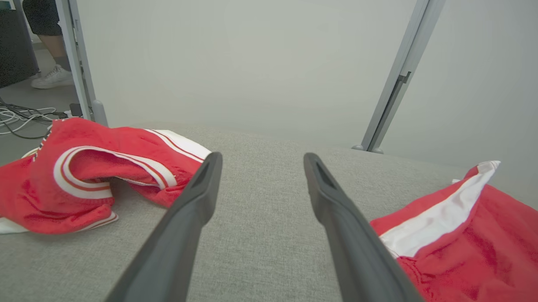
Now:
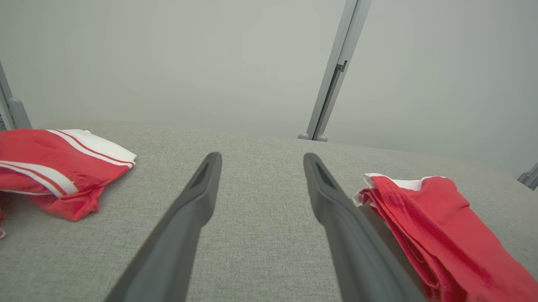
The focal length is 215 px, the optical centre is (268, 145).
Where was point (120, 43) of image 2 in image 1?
[192, 55]
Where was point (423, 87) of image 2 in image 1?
[497, 101]
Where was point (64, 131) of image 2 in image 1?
[157, 131]
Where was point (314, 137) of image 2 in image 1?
[369, 149]
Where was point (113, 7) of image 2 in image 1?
[189, 23]
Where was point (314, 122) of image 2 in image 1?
[370, 134]
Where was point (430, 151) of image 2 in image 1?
[501, 172]
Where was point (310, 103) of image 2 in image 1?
[367, 115]
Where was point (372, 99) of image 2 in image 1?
[437, 112]
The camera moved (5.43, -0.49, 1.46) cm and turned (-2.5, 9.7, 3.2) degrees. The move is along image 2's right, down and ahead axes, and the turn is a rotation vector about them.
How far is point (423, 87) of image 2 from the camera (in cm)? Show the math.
In image 1: (497, 101)
Lens distortion: too large to triangulate
Depth by eye ≈ 70.3 cm
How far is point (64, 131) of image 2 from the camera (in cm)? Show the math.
In image 1: (157, 131)
Lens distortion: too large to triangulate
Depth by eye ≈ 28.1 cm
